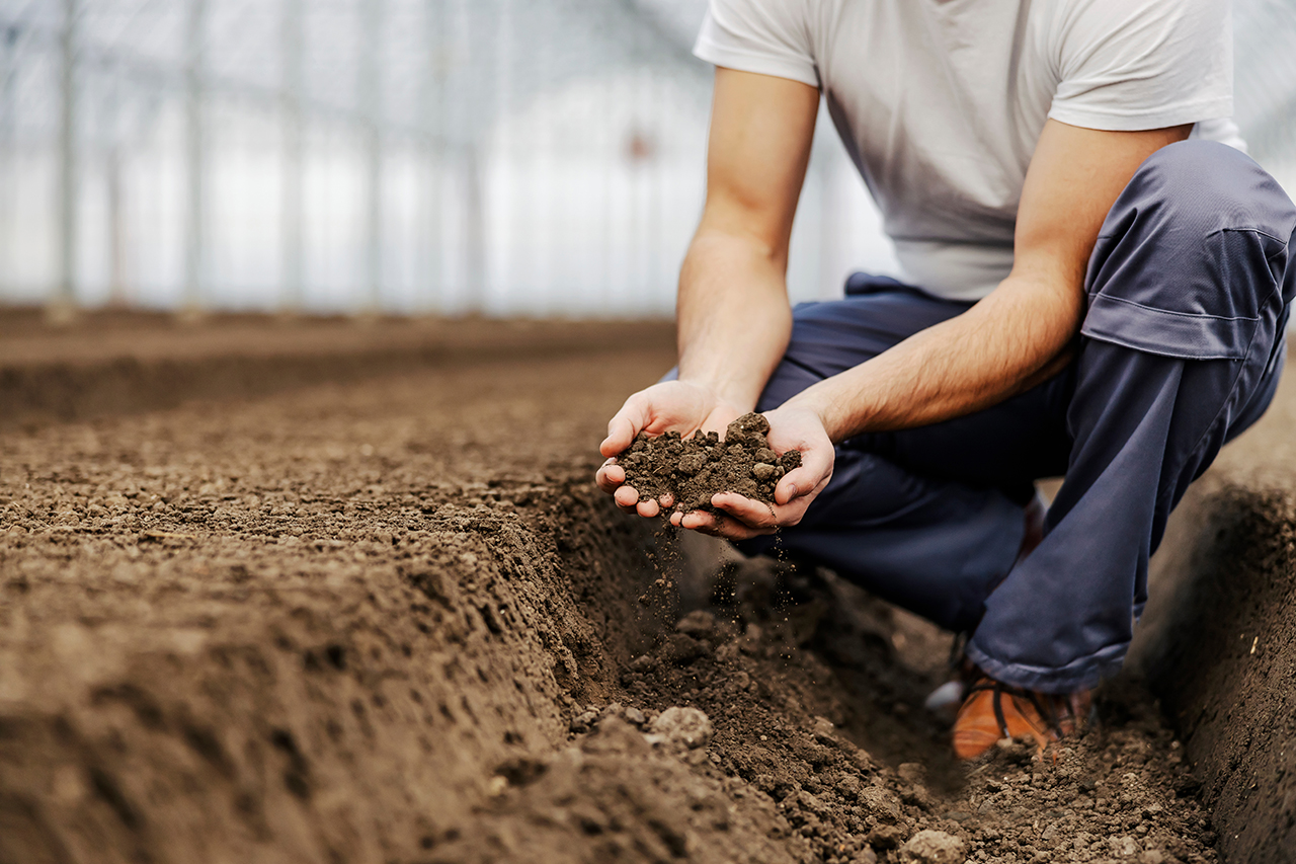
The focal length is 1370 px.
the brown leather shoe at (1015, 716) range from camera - 115.2 cm
